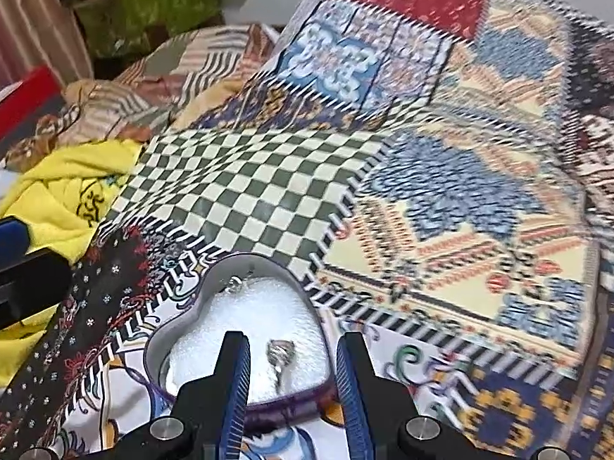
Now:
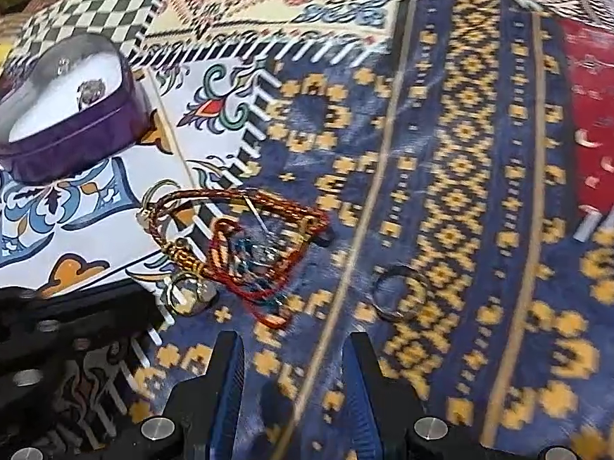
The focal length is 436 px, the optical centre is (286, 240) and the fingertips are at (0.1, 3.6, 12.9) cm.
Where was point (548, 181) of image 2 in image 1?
out of view
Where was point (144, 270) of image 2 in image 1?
out of view
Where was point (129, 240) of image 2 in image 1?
out of view
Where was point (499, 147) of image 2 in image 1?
out of view
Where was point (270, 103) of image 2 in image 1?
[463, 409]
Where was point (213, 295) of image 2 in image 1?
out of view
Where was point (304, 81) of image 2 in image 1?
[498, 395]
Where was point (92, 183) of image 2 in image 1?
[279, 459]
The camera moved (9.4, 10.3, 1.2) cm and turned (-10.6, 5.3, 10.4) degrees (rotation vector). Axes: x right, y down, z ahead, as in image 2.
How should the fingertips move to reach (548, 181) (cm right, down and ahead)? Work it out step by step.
Match in image 1: out of view, so can't triangulate
Depth ≈ 15.3 cm
Right of the camera ≈ 10.7 cm
Down from the camera ≈ -2.4 cm
Offset = (right, down, depth) − fingertips = (10.7, -2.4, 15.3) − (0.1, 3.6, 12.9) = (10.6, -6.0, 2.4) cm
Between the fingers? no
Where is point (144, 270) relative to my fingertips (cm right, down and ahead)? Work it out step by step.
Match in image 1: out of view, so can't triangulate
Depth ≈ 18.3 cm
Right of the camera ≈ -6.2 cm
Down from the camera ≈ 1.3 cm
Offset = (right, down, depth) − fingertips = (-6.2, 1.3, 18.3) − (0.1, 3.6, 12.9) = (-6.3, -2.3, 5.4) cm
Between the fingers? no
